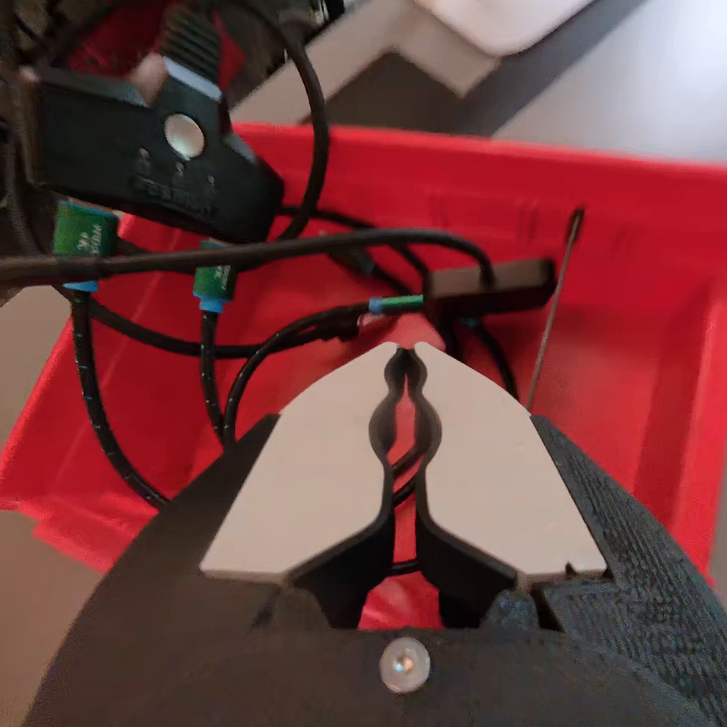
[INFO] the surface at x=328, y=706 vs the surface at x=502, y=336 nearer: the surface at x=328, y=706
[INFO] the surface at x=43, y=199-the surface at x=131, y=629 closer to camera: the surface at x=131, y=629
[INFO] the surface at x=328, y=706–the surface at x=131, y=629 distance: 3.0 cm
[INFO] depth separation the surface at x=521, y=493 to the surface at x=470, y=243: 9.4 cm
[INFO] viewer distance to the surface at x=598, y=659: 4.7 cm
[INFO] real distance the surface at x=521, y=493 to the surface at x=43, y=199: 204.6 cm
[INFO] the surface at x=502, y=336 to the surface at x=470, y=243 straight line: 9.7 cm
